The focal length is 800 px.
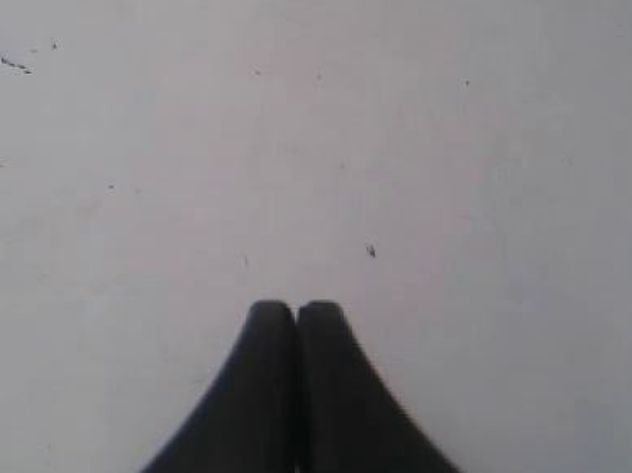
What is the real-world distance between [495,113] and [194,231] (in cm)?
12.4

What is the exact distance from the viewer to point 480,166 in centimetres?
28.2

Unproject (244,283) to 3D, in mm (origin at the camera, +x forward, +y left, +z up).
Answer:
(240, 21, -14)

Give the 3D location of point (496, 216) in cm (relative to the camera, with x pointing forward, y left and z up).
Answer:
(26.9, -5.9, 0.7)

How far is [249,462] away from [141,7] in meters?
0.27

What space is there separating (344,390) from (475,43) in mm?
257

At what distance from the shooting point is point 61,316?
0.23 metres

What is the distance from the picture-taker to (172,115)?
0.28m

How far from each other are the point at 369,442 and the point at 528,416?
0.512ft

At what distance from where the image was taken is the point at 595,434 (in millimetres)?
226

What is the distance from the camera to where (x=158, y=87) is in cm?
28.6

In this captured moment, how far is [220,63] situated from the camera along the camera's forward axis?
0.978 ft

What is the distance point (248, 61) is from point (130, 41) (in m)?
0.05

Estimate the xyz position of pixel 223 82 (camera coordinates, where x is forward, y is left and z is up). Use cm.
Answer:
(29.2, 3.4, 5.7)

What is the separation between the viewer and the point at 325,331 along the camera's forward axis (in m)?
0.11

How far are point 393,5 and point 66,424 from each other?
21.3 centimetres

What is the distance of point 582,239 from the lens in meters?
0.27

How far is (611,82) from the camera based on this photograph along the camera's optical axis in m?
0.32
